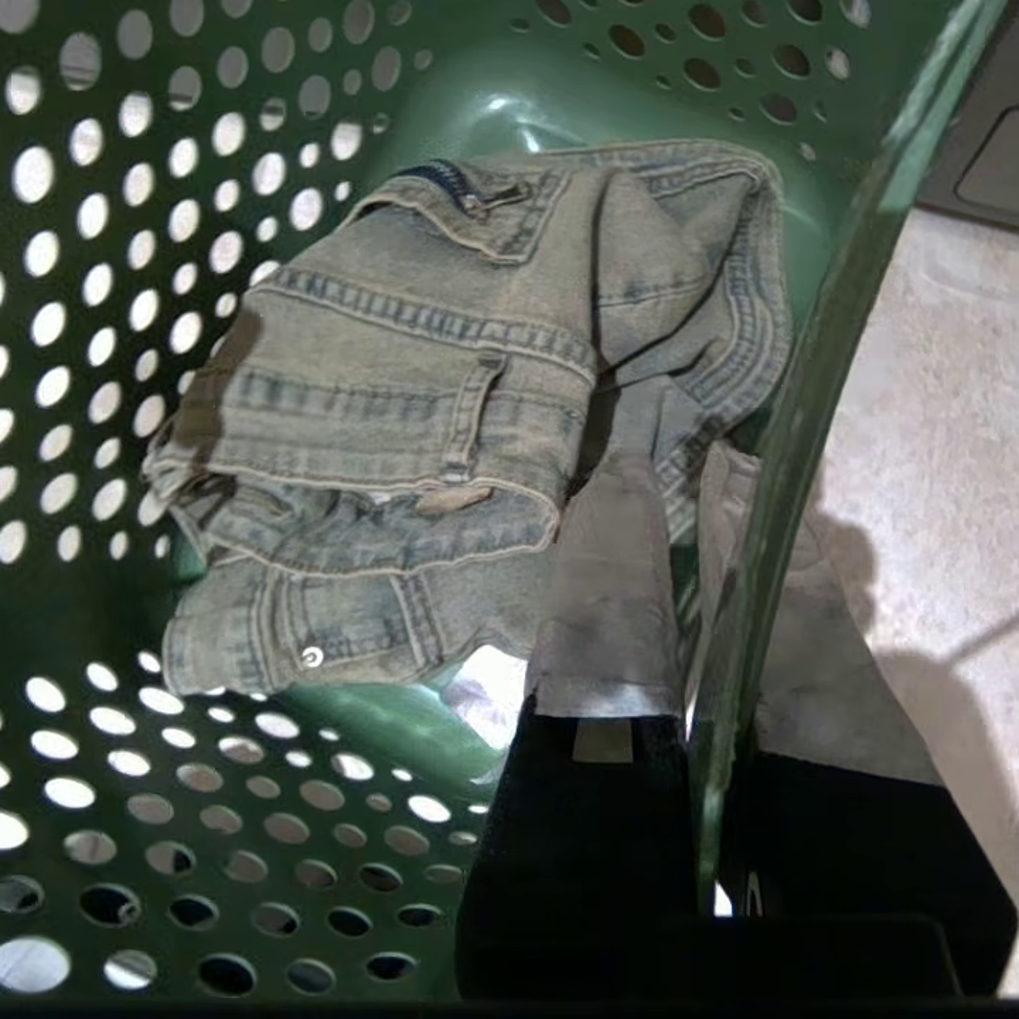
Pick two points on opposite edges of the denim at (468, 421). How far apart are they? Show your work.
Physical size: about 16.8 cm
Edges: (448, 162), (486, 643)
Size in the image = sqrt((486 - 448)^2 + (643 - 162)^2) = 482 px
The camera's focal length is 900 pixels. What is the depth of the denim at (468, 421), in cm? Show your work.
Depth = focal length * physical size / size in the image = 900 * 16.8 / 482 = 31.4 cm
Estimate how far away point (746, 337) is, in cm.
33.4
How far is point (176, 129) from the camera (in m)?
0.252
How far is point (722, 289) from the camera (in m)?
0.341
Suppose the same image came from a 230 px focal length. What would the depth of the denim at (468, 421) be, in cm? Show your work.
Depth = focal length * physical size / size in the image = 230 * 16.8 / 482 = 8.0 cm
